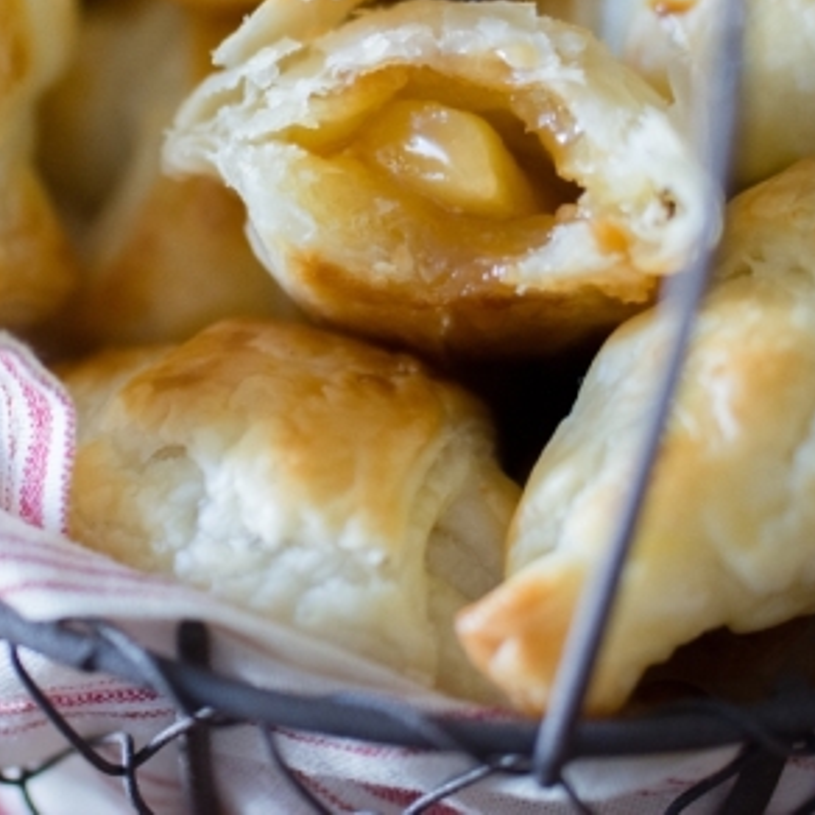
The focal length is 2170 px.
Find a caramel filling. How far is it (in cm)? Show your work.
Location: (447, 160)
Endpoints: (367, 124), (551, 207)
Apparent size = sqrt((551 - 367)**2 + (207 - 124)**2) = 202 px
True size ~ 2.4 cm
Depth = focal length * true size / apparent size = 2170 * 2.4 / 202 = 25.8 cm
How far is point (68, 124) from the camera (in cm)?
31.9
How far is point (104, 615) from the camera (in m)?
0.23
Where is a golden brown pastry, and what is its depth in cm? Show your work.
Location: (439, 163)
Endpoints: (205, 85), (690, 247)
Apparent size = sqrt((690 - 205)**2 + (247 - 85)**2) = 511 px
True size ~ 6.0 cm
Depth = focal length * true size / apparent size = 2170 * 6.0 / 511 = 25.5 cm
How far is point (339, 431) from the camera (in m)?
0.25
